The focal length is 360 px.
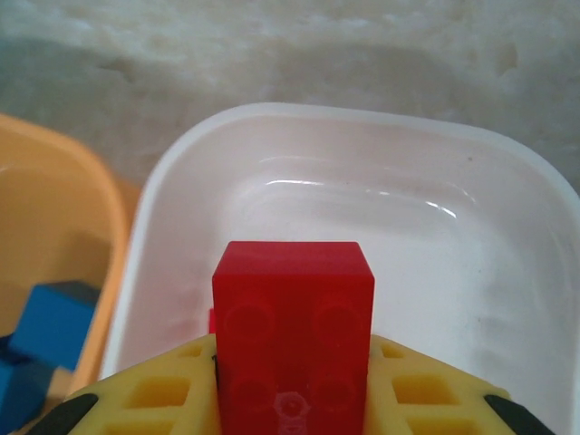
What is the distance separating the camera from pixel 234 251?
7.4 centimetres

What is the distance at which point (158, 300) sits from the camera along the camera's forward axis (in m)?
0.156

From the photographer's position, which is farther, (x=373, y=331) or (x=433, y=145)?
(x=373, y=331)

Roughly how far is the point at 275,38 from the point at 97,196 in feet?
0.461

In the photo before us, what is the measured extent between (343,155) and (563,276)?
0.313 ft

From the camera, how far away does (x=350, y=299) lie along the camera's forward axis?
63mm

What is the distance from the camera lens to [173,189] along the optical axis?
0.152 meters

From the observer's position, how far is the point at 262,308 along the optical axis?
0.064 meters

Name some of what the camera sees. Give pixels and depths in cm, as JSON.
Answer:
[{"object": "red brick", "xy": [292, 326], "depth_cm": 6.5}, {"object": "white tub", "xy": [381, 145], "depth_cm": 14.9}]

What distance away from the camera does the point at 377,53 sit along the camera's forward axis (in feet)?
0.660

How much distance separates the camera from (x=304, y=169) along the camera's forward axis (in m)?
0.182

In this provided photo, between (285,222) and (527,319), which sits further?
(285,222)

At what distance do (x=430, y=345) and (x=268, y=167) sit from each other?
0.394 feet

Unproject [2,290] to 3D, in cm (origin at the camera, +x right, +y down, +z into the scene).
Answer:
(-17.3, 4.1, 21.1)

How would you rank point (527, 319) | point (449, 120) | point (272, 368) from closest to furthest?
point (272, 368)
point (527, 319)
point (449, 120)

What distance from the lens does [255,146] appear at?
160mm

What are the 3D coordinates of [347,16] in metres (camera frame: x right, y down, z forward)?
(0.033, -0.119, 0.206)

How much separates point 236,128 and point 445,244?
11.5cm
